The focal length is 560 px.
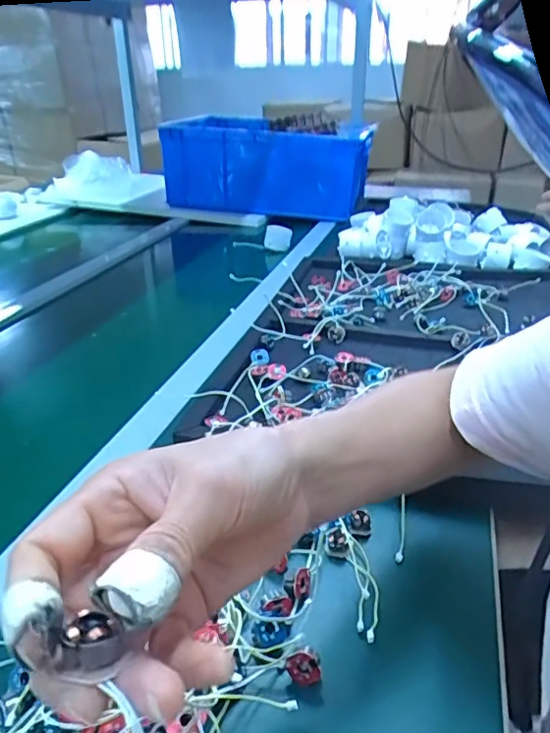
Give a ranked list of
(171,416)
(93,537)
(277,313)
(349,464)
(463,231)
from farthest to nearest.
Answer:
(463,231), (277,313), (171,416), (349,464), (93,537)

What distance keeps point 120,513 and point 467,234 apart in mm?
961

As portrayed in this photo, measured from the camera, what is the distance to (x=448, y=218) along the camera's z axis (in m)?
1.006

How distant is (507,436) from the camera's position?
30.4 cm

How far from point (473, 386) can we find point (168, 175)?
114.7cm

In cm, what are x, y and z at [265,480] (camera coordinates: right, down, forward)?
(-0.3, 4.1, 20.0)

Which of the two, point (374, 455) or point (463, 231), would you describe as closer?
point (374, 455)

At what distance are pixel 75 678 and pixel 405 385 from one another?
25.2 cm

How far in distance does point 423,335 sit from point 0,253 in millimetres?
1050

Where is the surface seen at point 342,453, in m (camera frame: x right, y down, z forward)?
(0.031, 0.040, 0.260)

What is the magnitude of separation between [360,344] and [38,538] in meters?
0.544

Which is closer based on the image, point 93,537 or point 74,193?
point 93,537

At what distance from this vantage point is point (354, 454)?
0.882 feet

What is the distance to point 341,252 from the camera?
3.156 feet

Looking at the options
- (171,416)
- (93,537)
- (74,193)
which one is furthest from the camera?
(74,193)

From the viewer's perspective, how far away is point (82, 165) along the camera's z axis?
1.488 m

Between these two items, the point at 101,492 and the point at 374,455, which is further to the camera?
the point at 374,455

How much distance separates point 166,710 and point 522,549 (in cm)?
36.8

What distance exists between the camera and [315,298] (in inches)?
31.60

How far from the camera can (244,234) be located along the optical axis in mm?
1274

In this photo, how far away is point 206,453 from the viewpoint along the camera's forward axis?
200 mm

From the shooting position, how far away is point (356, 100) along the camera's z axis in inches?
57.32

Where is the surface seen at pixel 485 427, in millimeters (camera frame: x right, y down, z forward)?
(118, 34, 313)
